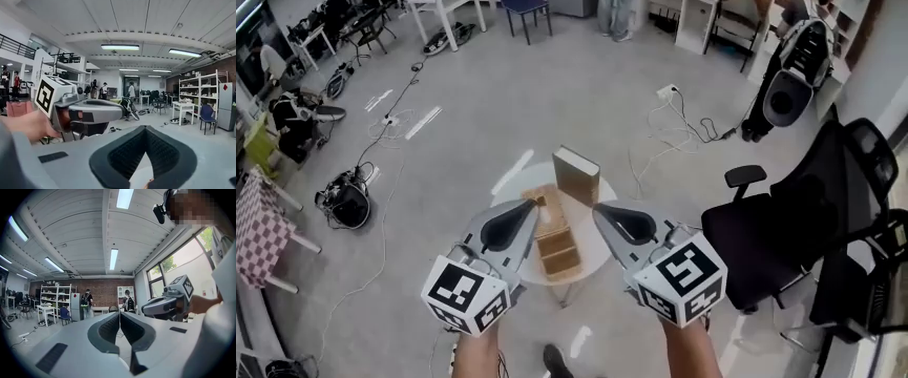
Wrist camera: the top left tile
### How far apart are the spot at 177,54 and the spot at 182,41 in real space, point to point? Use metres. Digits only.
1.48

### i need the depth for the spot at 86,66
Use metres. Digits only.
4.34

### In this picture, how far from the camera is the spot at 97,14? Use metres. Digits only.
1.63

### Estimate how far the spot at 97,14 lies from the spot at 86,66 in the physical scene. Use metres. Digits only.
2.93

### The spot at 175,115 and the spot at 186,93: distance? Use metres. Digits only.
1.47

